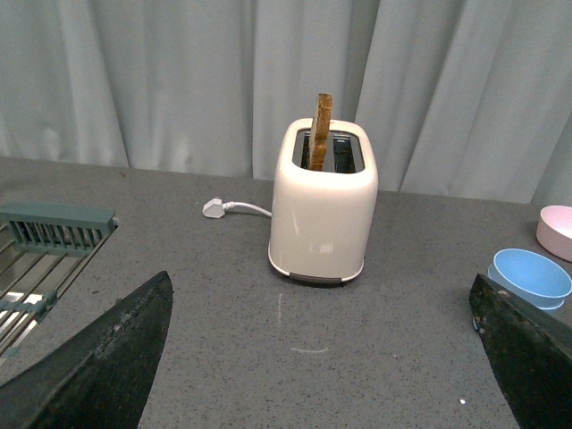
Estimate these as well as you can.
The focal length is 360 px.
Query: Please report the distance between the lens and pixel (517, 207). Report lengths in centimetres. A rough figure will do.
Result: 71 centimetres
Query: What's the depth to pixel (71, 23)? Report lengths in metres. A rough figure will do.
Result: 0.61 metres
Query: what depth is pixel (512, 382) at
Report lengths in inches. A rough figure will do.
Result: 3 inches
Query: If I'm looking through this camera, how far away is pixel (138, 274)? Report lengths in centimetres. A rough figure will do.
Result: 50 centimetres
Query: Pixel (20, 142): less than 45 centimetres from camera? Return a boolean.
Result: False
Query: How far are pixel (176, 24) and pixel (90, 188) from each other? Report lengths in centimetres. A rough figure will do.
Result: 34 centimetres
